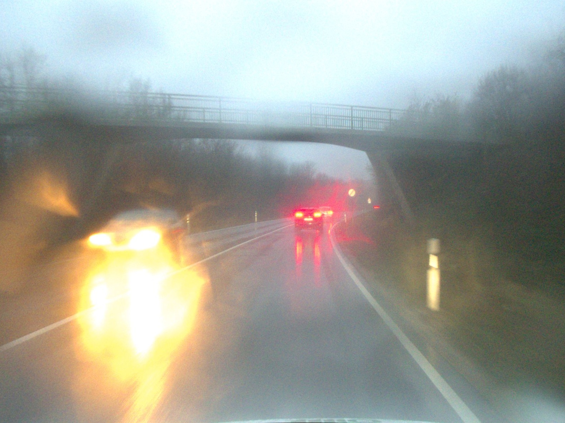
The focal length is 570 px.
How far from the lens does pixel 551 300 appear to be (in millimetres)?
10263

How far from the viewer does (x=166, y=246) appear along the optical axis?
1639 centimetres

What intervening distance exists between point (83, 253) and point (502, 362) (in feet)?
52.4

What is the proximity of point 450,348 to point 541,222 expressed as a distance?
1156 centimetres

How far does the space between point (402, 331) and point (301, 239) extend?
2682cm

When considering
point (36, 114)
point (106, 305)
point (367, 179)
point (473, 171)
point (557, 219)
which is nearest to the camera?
point (106, 305)

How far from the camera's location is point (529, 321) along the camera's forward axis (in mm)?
7178

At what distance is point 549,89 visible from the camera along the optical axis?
15.1 meters

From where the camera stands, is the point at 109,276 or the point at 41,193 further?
the point at 41,193

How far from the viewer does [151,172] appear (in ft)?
173

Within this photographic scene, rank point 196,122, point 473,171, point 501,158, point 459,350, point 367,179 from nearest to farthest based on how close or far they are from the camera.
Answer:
point 459,350 < point 501,158 < point 196,122 < point 473,171 < point 367,179

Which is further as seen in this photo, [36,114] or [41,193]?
[41,193]

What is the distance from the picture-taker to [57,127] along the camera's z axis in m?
25.8

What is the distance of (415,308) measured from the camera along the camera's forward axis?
897cm

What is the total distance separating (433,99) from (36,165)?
2955 cm

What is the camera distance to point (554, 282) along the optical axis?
40.7ft

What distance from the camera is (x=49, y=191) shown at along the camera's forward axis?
3212 centimetres

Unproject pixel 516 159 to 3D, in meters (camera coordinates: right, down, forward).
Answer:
(7.70, -1.62, 18.47)

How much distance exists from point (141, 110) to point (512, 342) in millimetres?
26265

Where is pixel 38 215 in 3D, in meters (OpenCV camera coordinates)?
(-10.31, 0.17, 24.61)

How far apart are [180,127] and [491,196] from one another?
581 inches

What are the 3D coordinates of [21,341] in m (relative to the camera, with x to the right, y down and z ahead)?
(-2.91, 1.38, 6.51)
